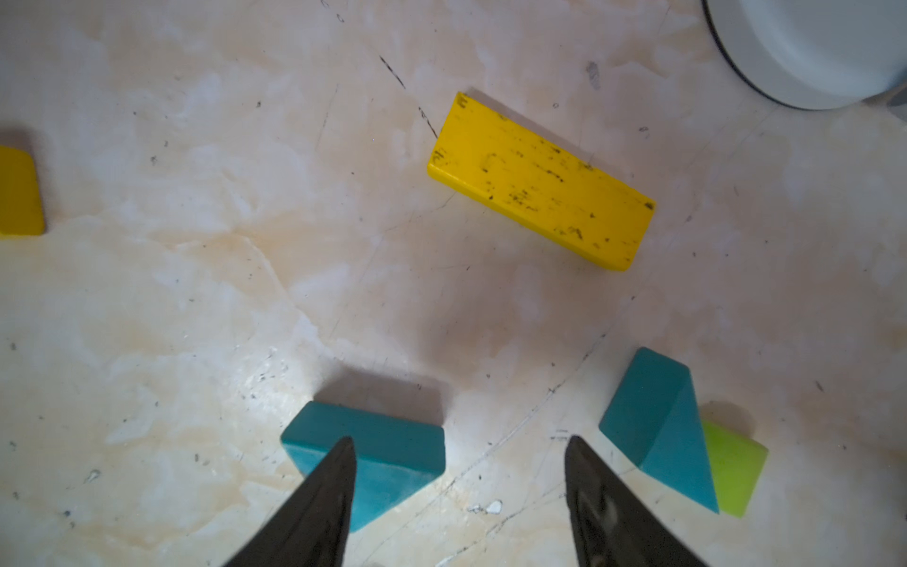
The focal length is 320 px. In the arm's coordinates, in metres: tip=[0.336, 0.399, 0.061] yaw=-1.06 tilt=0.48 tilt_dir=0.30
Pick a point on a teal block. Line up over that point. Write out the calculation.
Teal block: pixel (401, 461)
Going straight down, the gripper lands at: (444, 401)
Offset right in the picture ≈ -0.018 m
Offset up in the picture ≈ -0.013 m
Picture right, in the arm's axes = (cos(yaw), sin(yaw)) = (cos(-1.06), sin(-1.06)) = (0.489, -0.872)
Picture up, in the arm's axes = (-sin(yaw), cos(yaw)) = (0.872, 0.489)
Move = offset right × picture right + offset up × picture up = -0.018 × (0.489, -0.872) + (-0.013) × (0.872, 0.489) = (-0.020, 0.009) m
New position = tip + move = (0.336, 0.399) + (-0.020, 0.009) = (0.316, 0.408) m
Length of the move = √((-0.020)² + 0.009²) = 0.022 m
Lined up to begin with (within 0.02 m)? 0.022 ≥ 0.02, so no
